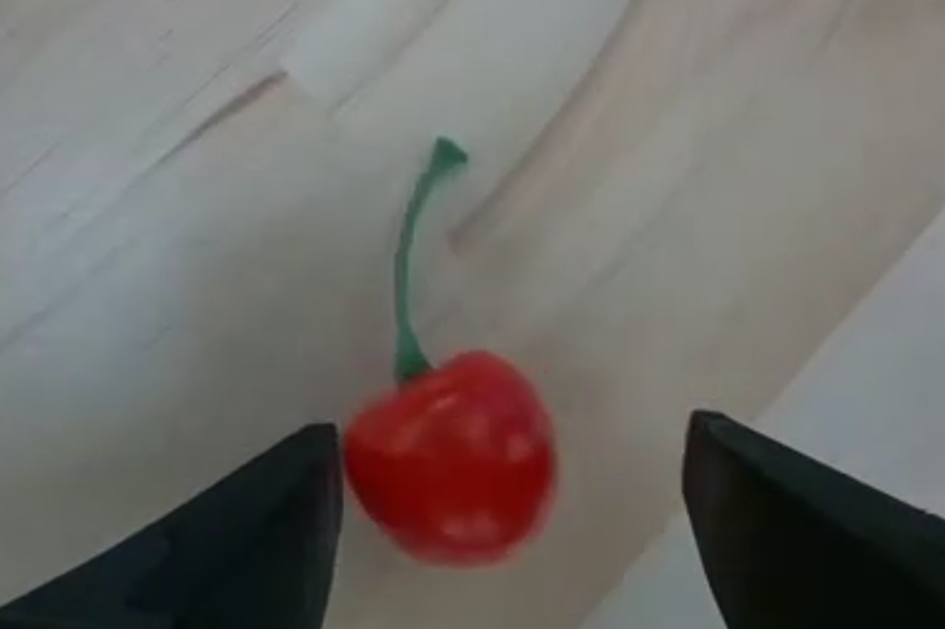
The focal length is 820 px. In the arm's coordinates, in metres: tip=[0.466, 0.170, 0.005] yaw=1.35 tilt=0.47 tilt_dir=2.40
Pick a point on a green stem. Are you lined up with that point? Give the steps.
Green stem: pixel (404, 289)
Going straight down, the gripper lands at: (506, 453)
Gap right in the picture ~ -0.013 m
Gap up in the picture ~ 0.022 m
Picture right, in the arm's axes = (cos(yaw), sin(yaw)) = (cos(1.35), sin(1.35)) = (0.219, 0.976)
Picture up, in the arm's axes = (-sin(yaw), cos(yaw)) = (-0.976, 0.219)
Move = gap right * picture right + gap up * picture up = -0.013 * (0.219, 0.976) + 0.022 * (-0.976, 0.219) = (-0.024, -0.008) m
New position = tip + move = (0.466, 0.170) + (-0.024, -0.008) = (0.442, 0.162) m
Length of the move = sqrt((-0.024)**2 + (-0.008)**2) = 0.025 m
Lined up (within 0.02 m)? 0.025 >= 0.02, so no
